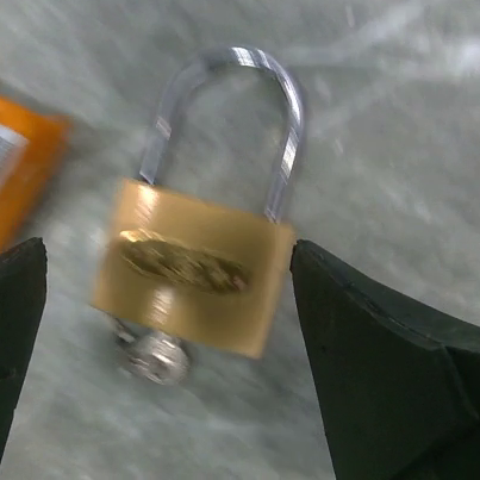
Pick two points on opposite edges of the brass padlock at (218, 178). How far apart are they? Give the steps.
Physical size ≈ 13.8 cm
Edges: (159, 383), (256, 49)
Size in the image = √((256 - 159)² + (383 - 49)²) = 348 px
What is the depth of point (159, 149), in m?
0.187
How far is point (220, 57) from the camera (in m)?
0.185
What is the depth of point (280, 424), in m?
0.180
